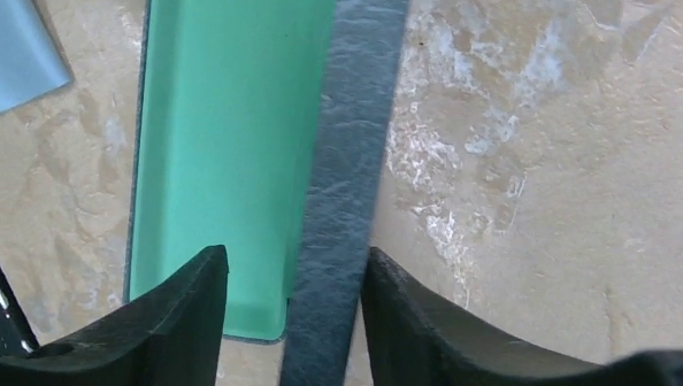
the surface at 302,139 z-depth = 20 cm.
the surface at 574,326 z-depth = 21 cm.
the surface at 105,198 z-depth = 20 cm.
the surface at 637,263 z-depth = 21 cm.
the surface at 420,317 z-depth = 9 cm.
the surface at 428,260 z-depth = 21 cm.
